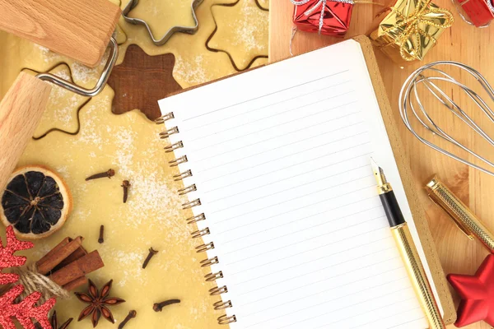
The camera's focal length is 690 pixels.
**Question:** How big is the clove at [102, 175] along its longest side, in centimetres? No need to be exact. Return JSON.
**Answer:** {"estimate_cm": 2}

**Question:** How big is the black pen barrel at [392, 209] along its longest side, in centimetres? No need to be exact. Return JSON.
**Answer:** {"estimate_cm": 2}

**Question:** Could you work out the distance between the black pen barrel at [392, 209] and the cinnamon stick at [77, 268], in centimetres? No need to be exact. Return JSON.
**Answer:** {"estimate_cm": 23}

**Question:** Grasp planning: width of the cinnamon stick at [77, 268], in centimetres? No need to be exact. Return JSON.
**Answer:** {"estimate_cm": 1}

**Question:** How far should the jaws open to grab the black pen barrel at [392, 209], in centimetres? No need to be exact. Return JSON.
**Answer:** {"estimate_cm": 1}

